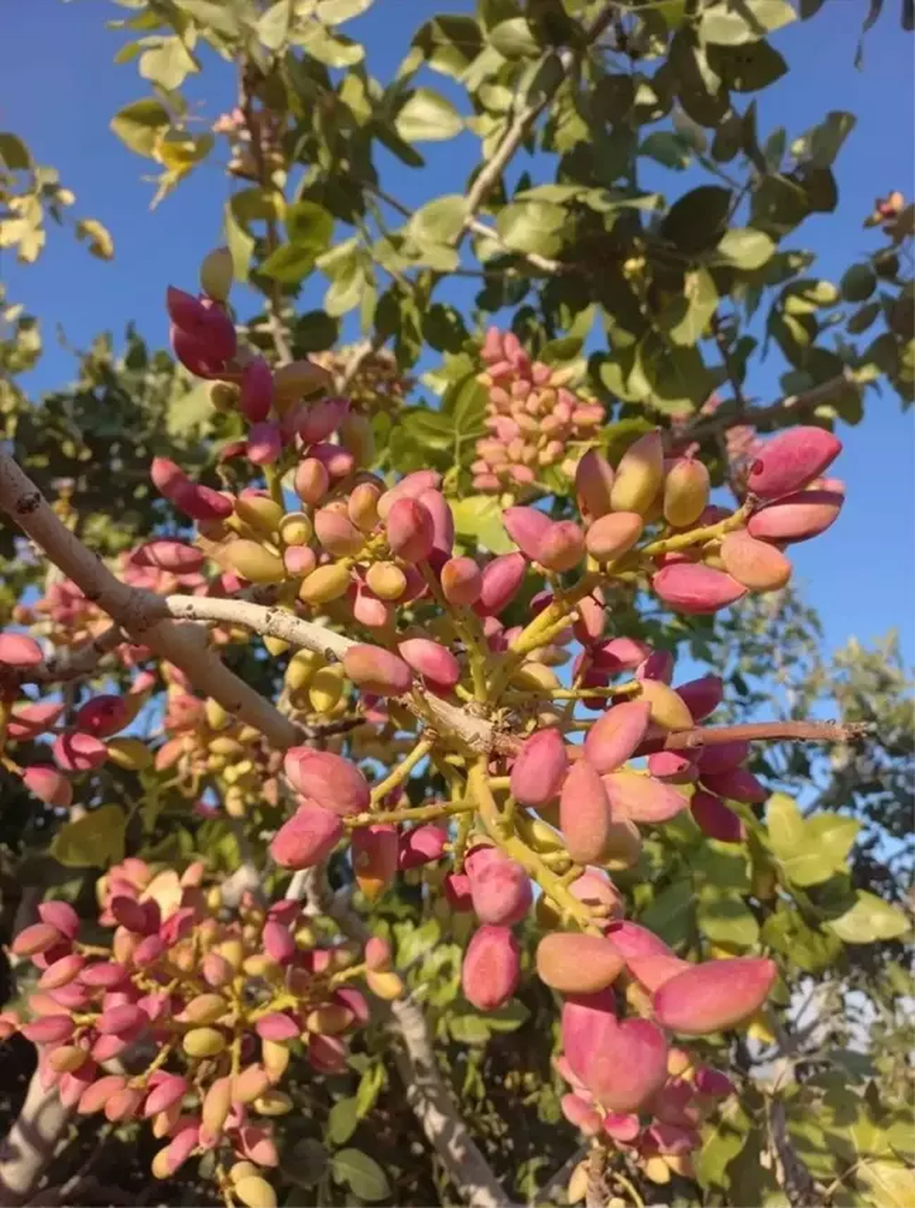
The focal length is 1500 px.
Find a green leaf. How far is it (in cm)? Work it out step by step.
Location: (808, 841)
Opposite edges: (767, 814), (845, 865)
Apparent size = √((845 − 767)² + (865 − 814)²) = 93 px
Real size ≈ 4.2 cm
Depth = focal length × real size / apparent size = 1500 × 4.2 / 93 = 67.7 cm
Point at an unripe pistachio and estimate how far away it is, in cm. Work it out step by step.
Location: (715, 995)
Opposite edges: (655, 1016), (777, 972)
Apparent size = √((777 − 655)² + (1016 − 972)²) = 130 px
Real size ≈ 2.8 cm
Depth = focal length × real size / apparent size = 1500 × 2.8 / 130 = 32.3 cm
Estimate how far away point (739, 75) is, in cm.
72.5
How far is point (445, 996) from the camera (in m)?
0.825
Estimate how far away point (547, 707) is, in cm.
40.6
